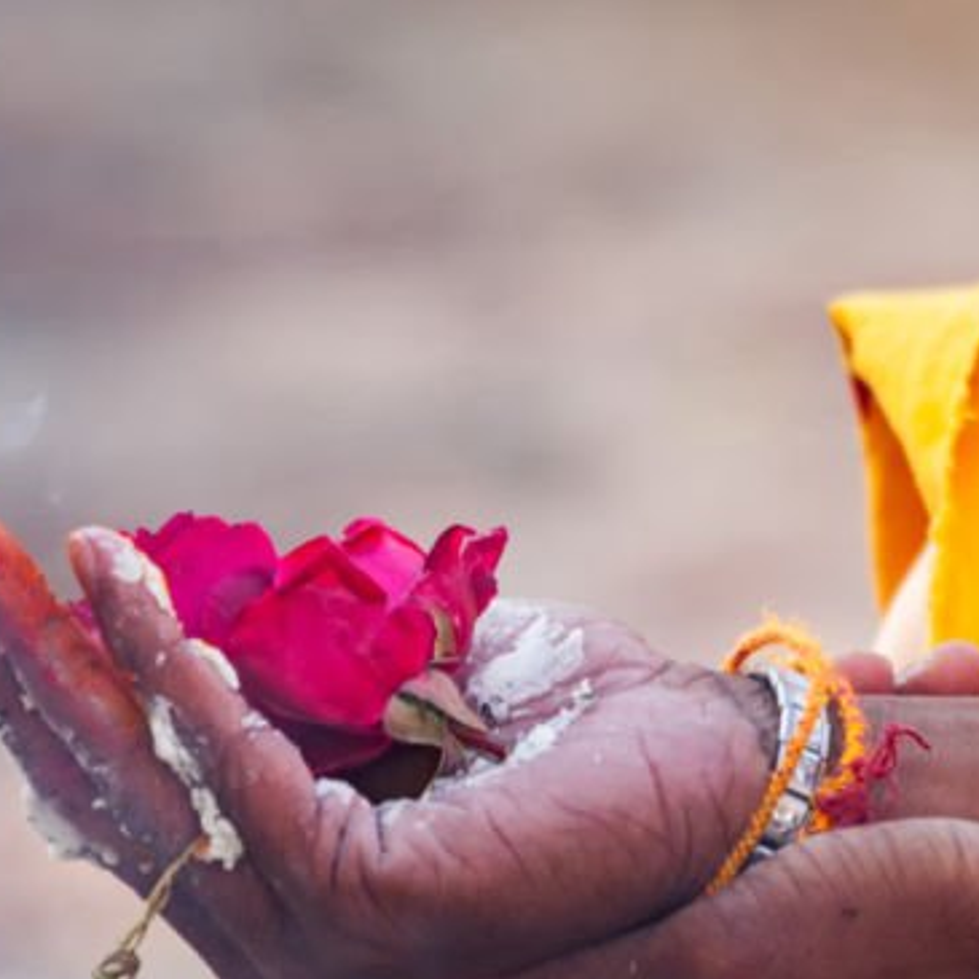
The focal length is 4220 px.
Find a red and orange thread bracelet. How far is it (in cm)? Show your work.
Location: (800, 741)
Opposite edges: (805, 832), (816, 642)
Apparent size = √((816 − 805)² + (832 − 642)²) = 190 px
Physical size ≈ 5.7 cm
Distance = focal length × physical size / apparent size = 4220 × 5.7 / 190 = 126.6 cm
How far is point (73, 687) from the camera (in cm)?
117.0
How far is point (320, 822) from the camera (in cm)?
116.9
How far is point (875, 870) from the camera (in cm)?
121.1
